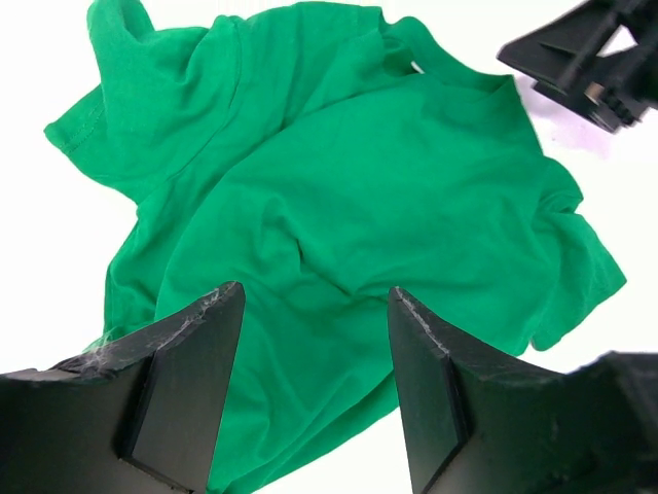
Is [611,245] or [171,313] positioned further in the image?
[611,245]

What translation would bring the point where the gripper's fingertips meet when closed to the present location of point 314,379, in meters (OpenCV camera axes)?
(-0.004, 0.068, 0.116)

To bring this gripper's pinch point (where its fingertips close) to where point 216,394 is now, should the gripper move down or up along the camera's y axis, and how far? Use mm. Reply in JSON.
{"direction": "down", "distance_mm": 26}

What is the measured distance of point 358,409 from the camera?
297 millimetres

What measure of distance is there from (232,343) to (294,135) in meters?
0.195

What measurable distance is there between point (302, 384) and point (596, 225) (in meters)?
0.352

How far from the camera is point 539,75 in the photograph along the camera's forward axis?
29.7 cm

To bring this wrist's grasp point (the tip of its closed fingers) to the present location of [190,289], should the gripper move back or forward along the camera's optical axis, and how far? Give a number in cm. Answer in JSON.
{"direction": "forward", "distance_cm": 11.4}

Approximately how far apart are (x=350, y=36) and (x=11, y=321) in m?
0.328

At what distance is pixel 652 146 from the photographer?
458 millimetres

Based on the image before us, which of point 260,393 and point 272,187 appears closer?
point 260,393

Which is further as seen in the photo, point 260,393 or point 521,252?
point 521,252

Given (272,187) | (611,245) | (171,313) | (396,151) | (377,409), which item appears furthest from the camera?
(611,245)

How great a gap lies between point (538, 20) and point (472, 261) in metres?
0.302

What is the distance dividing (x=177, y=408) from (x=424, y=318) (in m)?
0.064

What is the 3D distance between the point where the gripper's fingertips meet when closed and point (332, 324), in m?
0.152

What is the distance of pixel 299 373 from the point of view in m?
0.265

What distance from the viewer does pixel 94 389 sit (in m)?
0.058

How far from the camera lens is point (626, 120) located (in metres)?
0.318

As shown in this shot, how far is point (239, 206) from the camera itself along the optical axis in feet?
0.897

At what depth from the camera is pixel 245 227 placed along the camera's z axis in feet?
0.913

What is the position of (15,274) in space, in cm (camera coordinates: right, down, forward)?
(-20.7, 1.6, 26.5)

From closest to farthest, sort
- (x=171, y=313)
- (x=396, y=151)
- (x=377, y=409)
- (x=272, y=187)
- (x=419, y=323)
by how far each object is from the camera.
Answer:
(x=419, y=323), (x=171, y=313), (x=272, y=187), (x=377, y=409), (x=396, y=151)

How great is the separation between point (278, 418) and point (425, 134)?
0.802 feet

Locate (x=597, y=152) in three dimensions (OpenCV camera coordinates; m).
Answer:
(0.291, -0.106, 0.433)

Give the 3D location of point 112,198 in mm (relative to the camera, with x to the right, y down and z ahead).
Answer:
(-156, -38, 288)

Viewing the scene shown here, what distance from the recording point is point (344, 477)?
30.5cm
